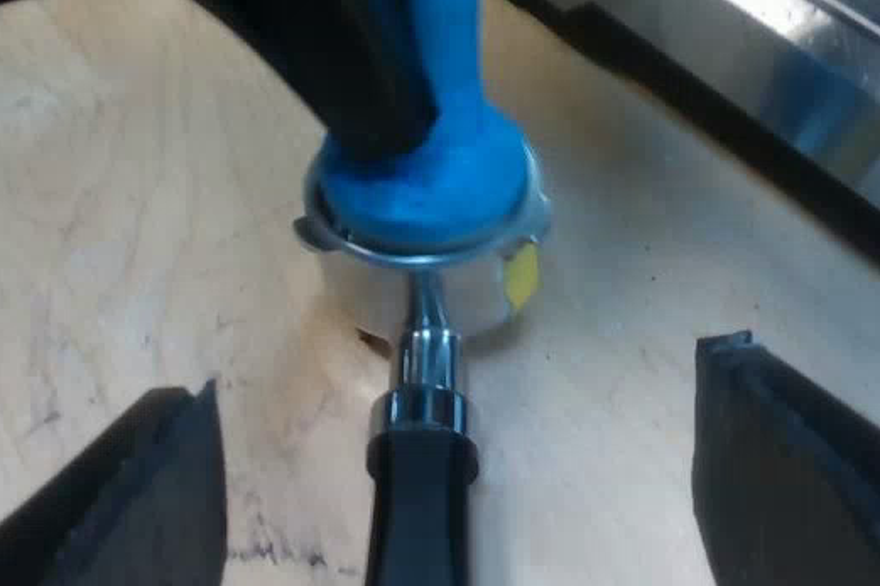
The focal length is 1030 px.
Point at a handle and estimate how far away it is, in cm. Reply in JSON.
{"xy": [424, 470], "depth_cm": 22.2}
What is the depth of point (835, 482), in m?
0.08
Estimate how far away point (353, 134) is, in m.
0.22
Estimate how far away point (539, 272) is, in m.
0.29
